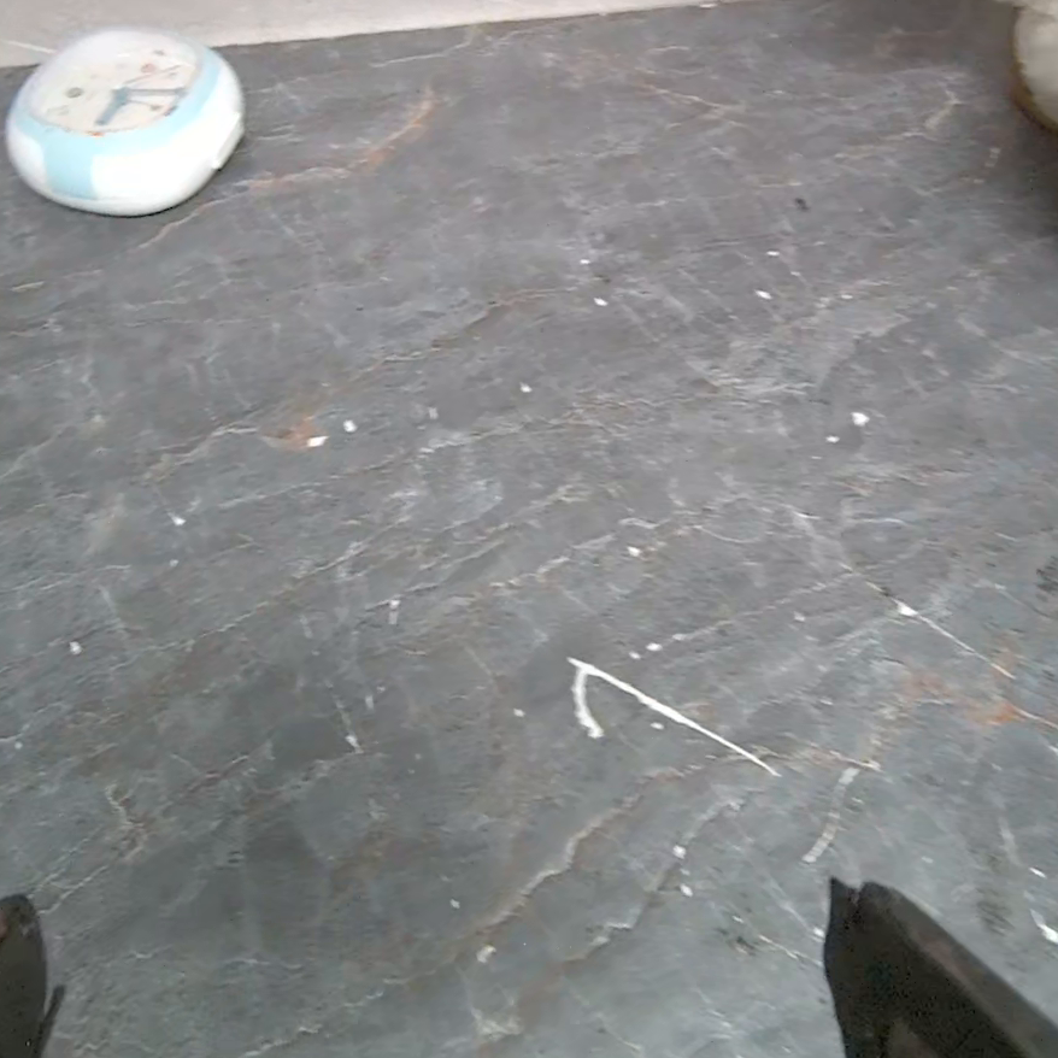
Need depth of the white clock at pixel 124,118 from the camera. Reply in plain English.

From where the picture was taken, the white clock at pixel 124,118 is about 36.6 centimetres away.

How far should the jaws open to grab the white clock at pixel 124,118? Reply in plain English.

For the white clock at pixel 124,118, the width is 10.2 centimetres.

